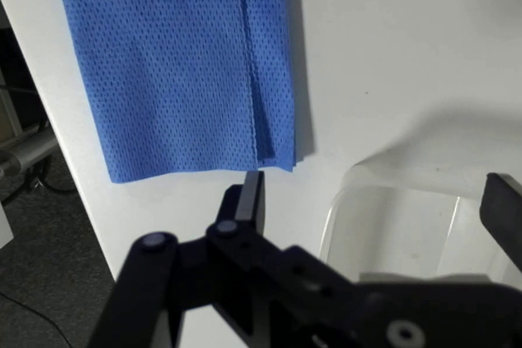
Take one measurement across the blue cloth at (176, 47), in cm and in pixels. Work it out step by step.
Real size ~ 13.2 cm
Opposite edges: (76, 55), (289, 40)
Size in pixels = sqrt((289 - 76)**2 + (55 - 40)**2) = 214 px
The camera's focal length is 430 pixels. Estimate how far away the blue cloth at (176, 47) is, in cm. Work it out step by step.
Depth = focal length * real size / size in pixels = 430 * 13.2 / 214 = 26.5 cm
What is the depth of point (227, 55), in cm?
26.8
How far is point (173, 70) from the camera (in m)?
0.271
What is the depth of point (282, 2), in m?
0.254
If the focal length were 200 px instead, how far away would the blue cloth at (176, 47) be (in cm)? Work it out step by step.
Depth = focal length * real size / size in pixels = 200 * 13.2 / 214 = 12.3 cm
